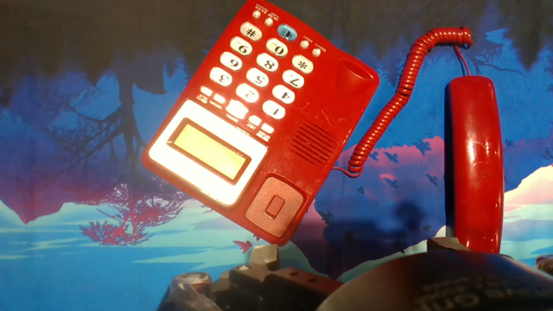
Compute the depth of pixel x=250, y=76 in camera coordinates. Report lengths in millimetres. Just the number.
382
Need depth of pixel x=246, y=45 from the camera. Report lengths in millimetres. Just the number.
387
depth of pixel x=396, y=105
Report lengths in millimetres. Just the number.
412
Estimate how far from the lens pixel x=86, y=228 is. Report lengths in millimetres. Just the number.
429
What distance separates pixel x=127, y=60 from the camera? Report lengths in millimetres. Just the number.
426
